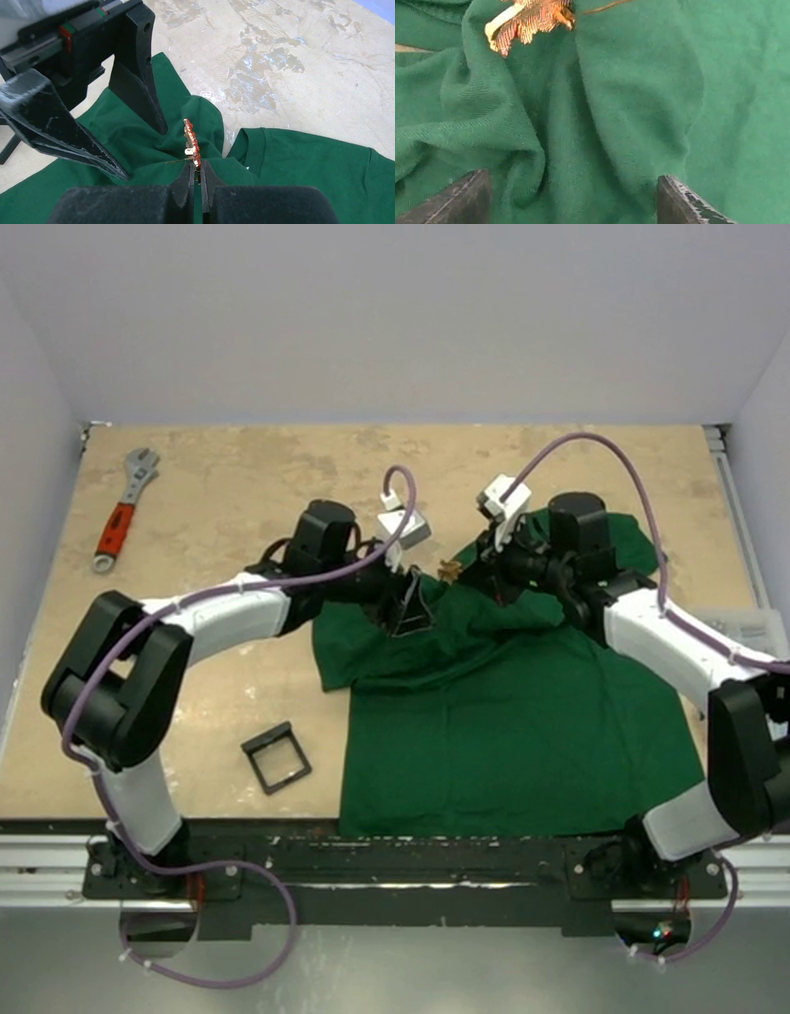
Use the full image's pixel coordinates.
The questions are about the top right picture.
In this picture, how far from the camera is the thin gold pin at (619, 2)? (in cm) 14.8 cm
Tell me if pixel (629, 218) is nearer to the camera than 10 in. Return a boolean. True
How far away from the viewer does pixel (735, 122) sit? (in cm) 27.8 cm
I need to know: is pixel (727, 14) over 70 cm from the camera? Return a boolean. False
